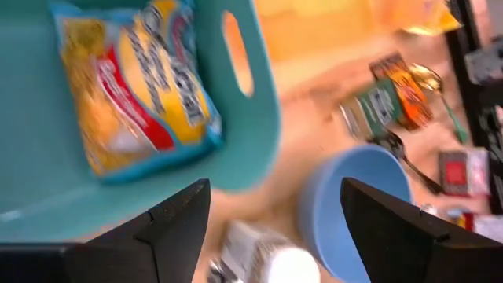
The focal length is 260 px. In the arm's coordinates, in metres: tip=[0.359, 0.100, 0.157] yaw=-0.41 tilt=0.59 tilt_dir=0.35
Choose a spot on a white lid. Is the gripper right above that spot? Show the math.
White lid: at (291, 267)
Going straight down, the gripper lands at: (204, 172)
Gap right in the image ≈ 0.049 m
Gap up in the image ≈ -0.068 m
Image right, in the arm's axes = (cos(yaw), sin(yaw)) = (cos(-0.41), sin(-0.41)) = (0.917, -0.399)
Image up, in the arm's axes = (-sin(yaw), cos(yaw)) = (0.399, 0.917)
Move = gap right × image right + gap up × image up = 0.049 × (0.917, -0.399) + (-0.068) × (0.399, 0.917) = (0.018, -0.082) m
Target = tip + move = (0.359, 0.100) + (0.018, -0.082) = (0.377, 0.018) m
Length of the move = √(0.018² + (-0.082)²) = 0.084 m
Lined up (within 0.02 m)? 0.084 ≥ 0.02, so no
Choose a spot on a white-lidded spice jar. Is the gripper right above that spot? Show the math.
White-lidded spice jar: at (262, 258)
Going straight down, the gripper lands at: (204, 172)
Gap right in the image ≈ 0.036 m
Gap up in the image ≈ -0.065 m
Image right, in the arm's axes = (cos(yaw), sin(yaw)) = (cos(-0.41), sin(-0.41)) = (0.917, -0.399)
Image up, in the arm's axes = (-sin(yaw), cos(yaw)) = (0.399, 0.917)
Move = gap right × image right + gap up × image up = 0.036 × (0.917, -0.399) + (-0.065) × (0.399, 0.917) = (0.007, -0.074) m
Target = tip + move = (0.359, 0.100) + (0.007, -0.074) = (0.366, 0.026) m
Length of the move = √(0.007² + (-0.074)²) = 0.074 m
Lined up (within 0.02 m)? 0.074 ≥ 0.02, so no
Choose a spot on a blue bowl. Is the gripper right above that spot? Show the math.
Blue bowl: at (365, 163)
Going straight down, the gripper lands at: (204, 172)
Gap right in the image ≈ 0.198 m
Gap up in the image ≈ 0.003 m
Image right, in the arm's axes = (cos(yaw), sin(yaw)) = (cos(-0.41), sin(-0.41)) = (0.917, -0.399)
Image up, in the arm's axes = (-sin(yaw), cos(yaw)) = (0.399, 0.917)
Move = gap right × image right + gap up × image up = 0.198 × (0.917, -0.399) + 0.003 × (0.399, 0.917) = (0.183, -0.076) m
Target = tip + move = (0.359, 0.100) + (0.183, -0.076) = (0.542, 0.024) m
Length of the move = √(0.183² + (-0.076)²) = 0.198 m
Lined up (within 0.02 m)? 0.198 ≥ 0.02, so no
